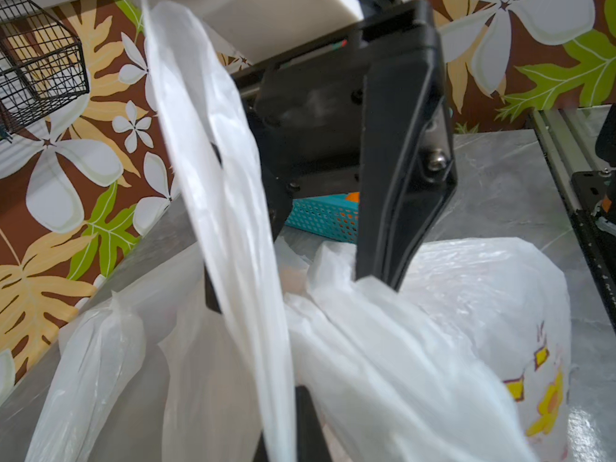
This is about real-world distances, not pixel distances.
direct distance the spot at column 615, row 210–the spot at column 603, row 15 = 13.1 inches.
the spot at column 316, row 437 depth estimate = 2.8 inches.
nearest to cam (the spot at column 588, row 282|the spot at column 375, row 104) = The spot at column 375, row 104.
3D dist the spot at column 588, row 282 to the spot at column 375, row 104 = 15.9 inches.
estimated 3D distance, the spot at column 132, row 129 to the spot at column 379, row 223 = 27.1 inches.
how much farther the spot at column 132, row 129 is than the spot at column 603, row 15 = 4.6 inches.
depth to the spot at column 615, row 210 = 15.1 inches.
